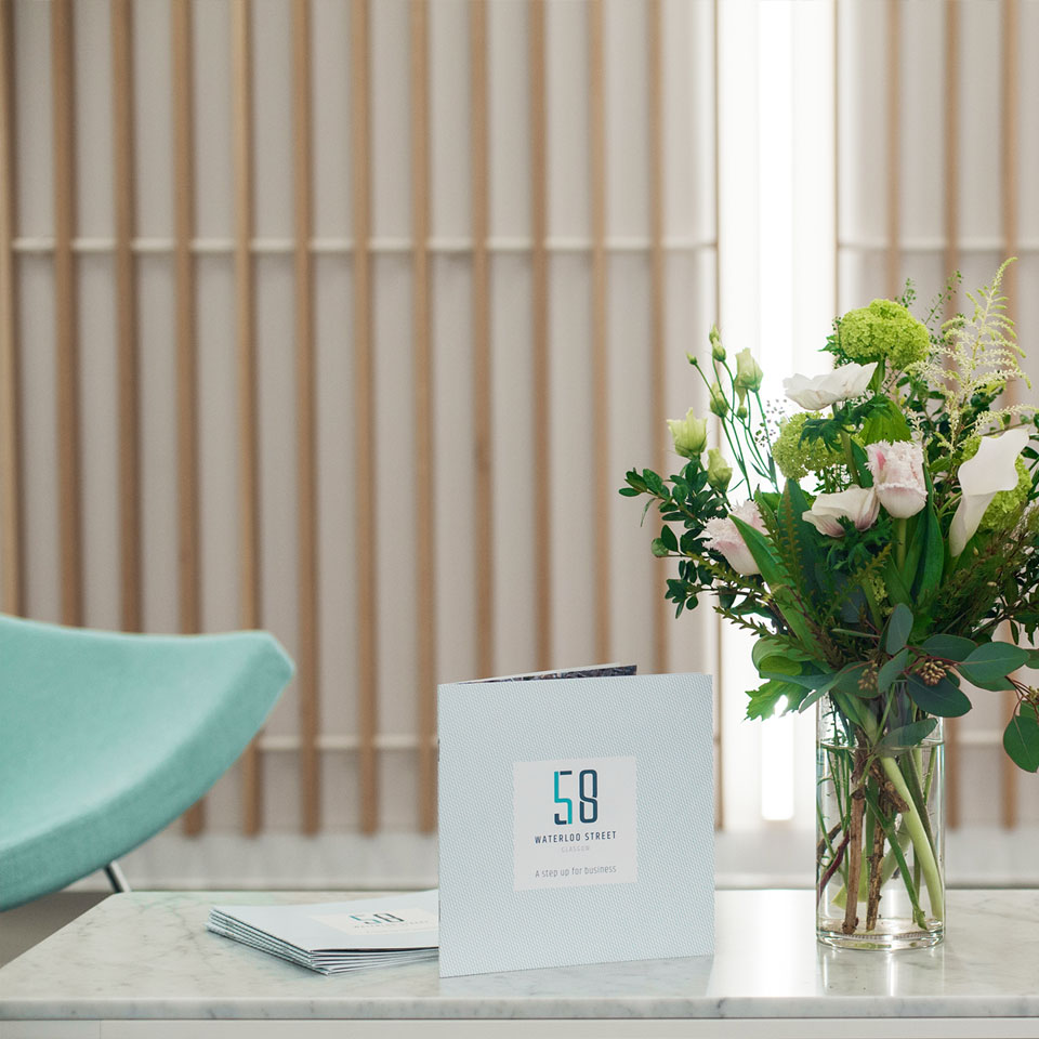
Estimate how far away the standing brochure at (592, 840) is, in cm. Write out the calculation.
Edges: (574, 667), (574, 964)
Physical size ≈ 22.5 cm
Size in the image = 964 − 667 = 297 px
Focal length ≈ 3160 px
Depth = focal length × physical size / size in the image = 3160 × 22.5 / 297 = 239.4 cm
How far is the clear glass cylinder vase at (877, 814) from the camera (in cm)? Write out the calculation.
Edges: (832, 700), (830, 944)
Physical size ≈ 18.6 cm
Size in the image = √((832 − 830)² + (944 − 700)²) = 244 px
Depth = focal length × physical size / size in the image = 3160 × 18.6 / 244 = 240.9 cm
